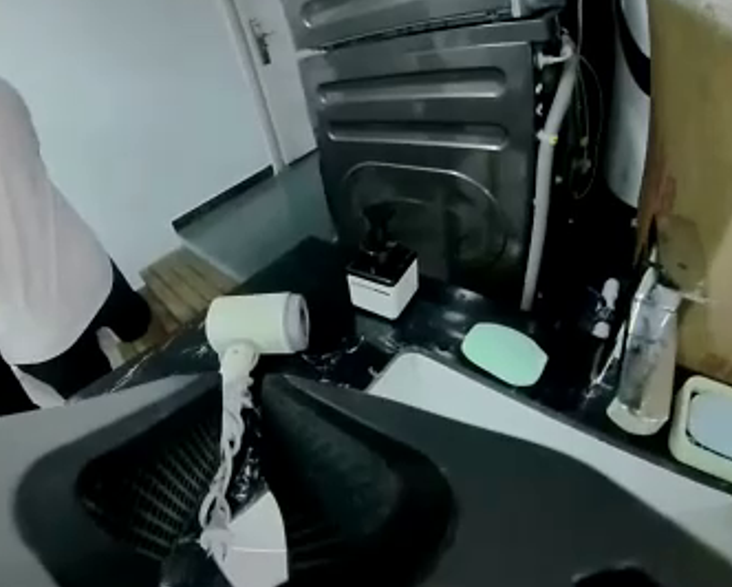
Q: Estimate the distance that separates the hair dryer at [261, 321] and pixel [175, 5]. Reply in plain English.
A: The hair dryer at [261, 321] and pixel [175, 5] are 88.2 inches apart.
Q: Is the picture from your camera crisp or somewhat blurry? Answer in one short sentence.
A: The picture is somewhat blurry, with soft detail throughout.
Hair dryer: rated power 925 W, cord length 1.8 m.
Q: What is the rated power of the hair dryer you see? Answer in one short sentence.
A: The hair dryer's rated power is 925 W.
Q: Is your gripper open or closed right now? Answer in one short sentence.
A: The gripper looks open, with a gap between its two dark fingers.
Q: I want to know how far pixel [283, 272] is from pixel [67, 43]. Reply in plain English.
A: Measured in 3D, the distance from pixel [283, 272] to pixel [67, 43] is 77.0 inches.
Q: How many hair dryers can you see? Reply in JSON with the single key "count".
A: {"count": 1}
